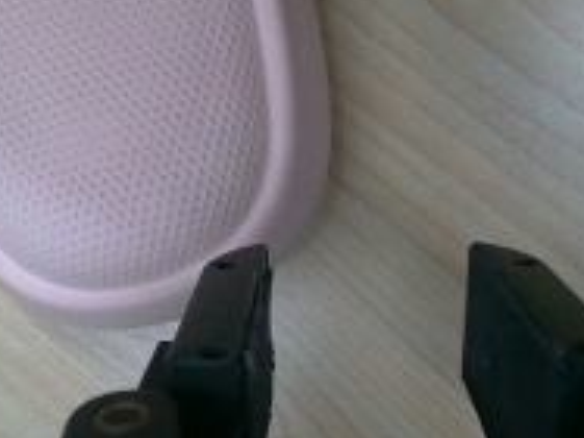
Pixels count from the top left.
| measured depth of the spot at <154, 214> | 13.1 cm |
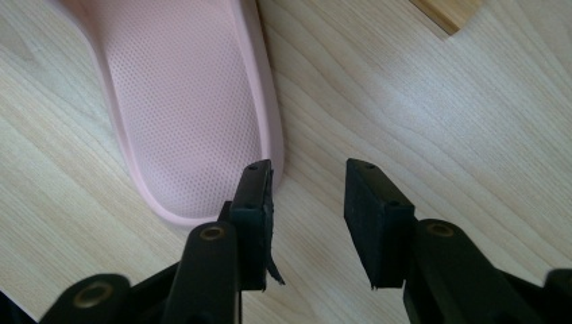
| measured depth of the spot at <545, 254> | 17.9 cm |
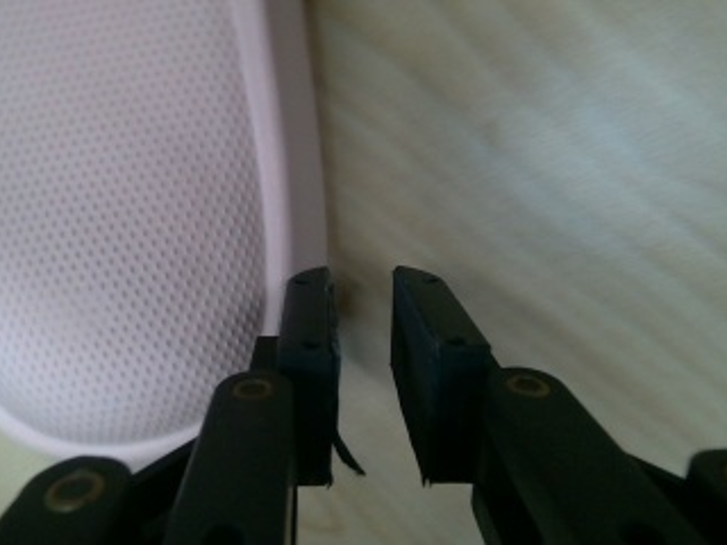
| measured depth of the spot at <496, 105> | 12.2 cm |
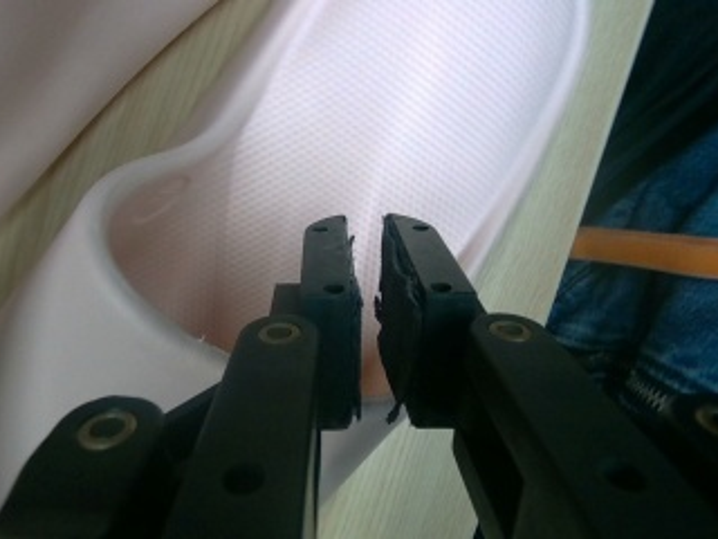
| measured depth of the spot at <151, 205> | 14.5 cm |
